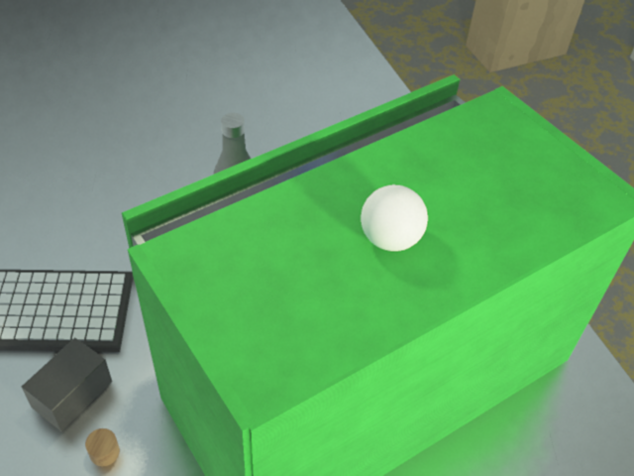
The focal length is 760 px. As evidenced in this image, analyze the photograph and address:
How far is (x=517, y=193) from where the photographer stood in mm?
820

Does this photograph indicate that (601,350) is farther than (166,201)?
Yes

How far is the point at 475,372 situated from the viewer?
854 mm

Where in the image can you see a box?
(67, 384)

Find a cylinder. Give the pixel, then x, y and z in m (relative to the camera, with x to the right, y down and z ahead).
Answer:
[102,446], at (-0.255, 0.248, 0.896)

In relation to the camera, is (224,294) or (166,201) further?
(166,201)

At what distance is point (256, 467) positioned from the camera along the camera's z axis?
68.3cm

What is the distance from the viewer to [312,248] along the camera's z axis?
75.8 cm

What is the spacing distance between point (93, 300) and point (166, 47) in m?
0.618

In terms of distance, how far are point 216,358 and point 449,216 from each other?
0.287m

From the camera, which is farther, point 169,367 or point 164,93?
point 164,93

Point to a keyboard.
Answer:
(17,309)

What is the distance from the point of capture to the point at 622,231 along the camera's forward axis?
81.4 centimetres

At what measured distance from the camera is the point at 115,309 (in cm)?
103.6

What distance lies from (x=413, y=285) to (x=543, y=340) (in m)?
0.264

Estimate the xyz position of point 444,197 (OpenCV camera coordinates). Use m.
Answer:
(0.134, -0.042, 0.811)

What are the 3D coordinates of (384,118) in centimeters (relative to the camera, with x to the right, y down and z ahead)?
(8.2, -14.5, 93.5)

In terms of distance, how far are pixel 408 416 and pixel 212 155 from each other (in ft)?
2.025

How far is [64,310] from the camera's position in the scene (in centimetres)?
103.1

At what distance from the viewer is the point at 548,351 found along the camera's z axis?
3.145ft

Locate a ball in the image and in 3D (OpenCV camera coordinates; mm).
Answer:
[394, 217], at (72, -19, 714)
